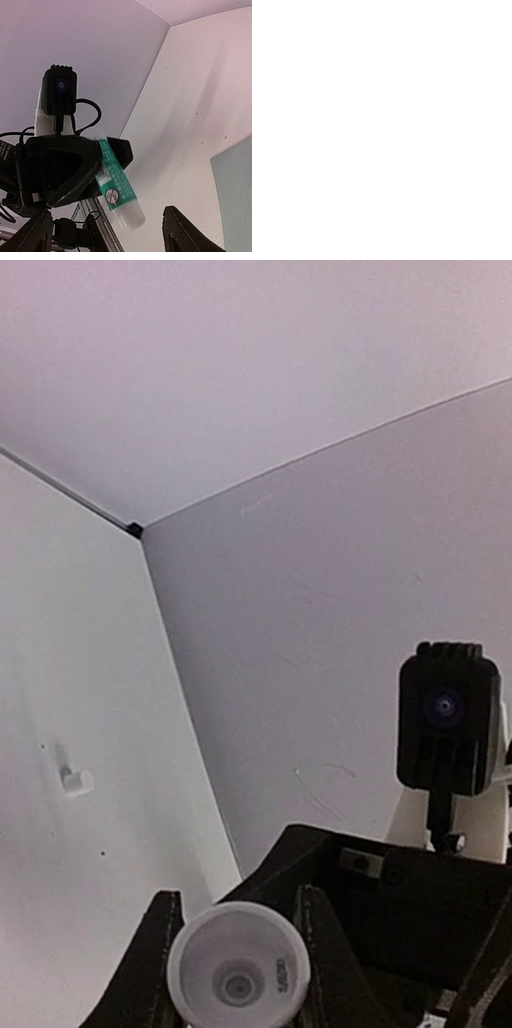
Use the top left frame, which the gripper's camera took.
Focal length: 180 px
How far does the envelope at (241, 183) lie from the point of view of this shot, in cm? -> It's about 25 cm away.
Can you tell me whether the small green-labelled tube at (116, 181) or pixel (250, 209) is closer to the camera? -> The small green-labelled tube at (116, 181) sits closer.
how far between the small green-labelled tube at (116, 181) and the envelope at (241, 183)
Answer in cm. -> About 25 cm apart.
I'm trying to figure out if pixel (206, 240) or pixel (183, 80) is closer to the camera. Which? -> Pixel (206, 240) is nearer.
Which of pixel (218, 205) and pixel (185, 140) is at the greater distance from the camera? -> It would be pixel (185, 140).
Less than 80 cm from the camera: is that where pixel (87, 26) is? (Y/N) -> Y
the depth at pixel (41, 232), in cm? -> Pixel (41, 232) sits about 7 cm away.
